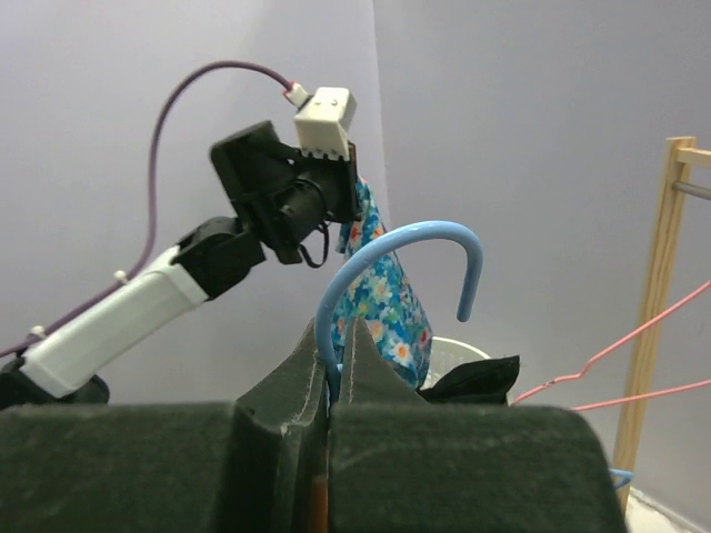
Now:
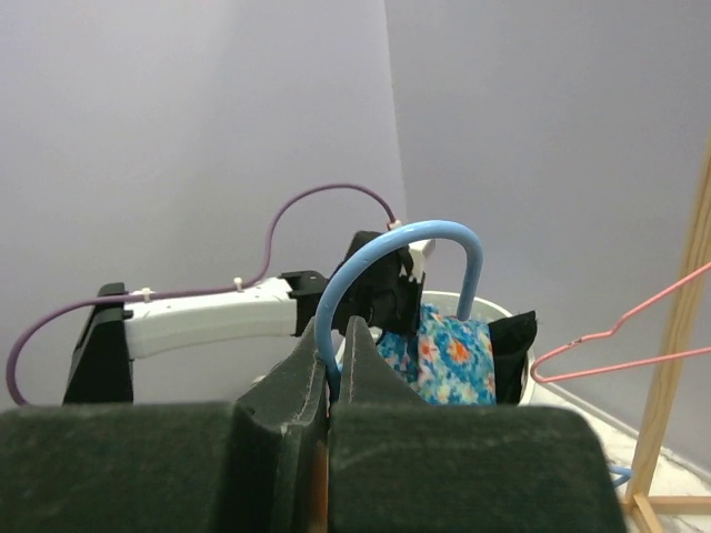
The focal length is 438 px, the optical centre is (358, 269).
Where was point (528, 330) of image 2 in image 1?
[510, 372]
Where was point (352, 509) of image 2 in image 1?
on the gripper
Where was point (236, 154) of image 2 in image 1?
hidden
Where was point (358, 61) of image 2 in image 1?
[350, 121]
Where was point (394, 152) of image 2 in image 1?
[381, 204]
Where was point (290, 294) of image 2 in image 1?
moved
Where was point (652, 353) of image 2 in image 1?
[620, 397]
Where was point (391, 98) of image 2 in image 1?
[379, 154]
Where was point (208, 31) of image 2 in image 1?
[215, 91]
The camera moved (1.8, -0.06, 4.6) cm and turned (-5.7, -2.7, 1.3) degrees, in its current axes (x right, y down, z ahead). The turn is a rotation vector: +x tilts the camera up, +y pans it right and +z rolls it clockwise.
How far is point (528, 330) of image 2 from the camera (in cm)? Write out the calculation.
Same point in image 1: (510, 372)
Lens distortion: small
With the camera's turn undone = (510, 372) rotated by (5.7, 2.7, -1.3) degrees = (532, 325)
Parallax in y = 325 - 330 = -5 px, too small to triangulate
Depth ≈ 71.7 cm
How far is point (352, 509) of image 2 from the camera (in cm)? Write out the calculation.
Same point in image 1: it moves with the camera, so can't triangulate
Depth ≈ 2.9 cm
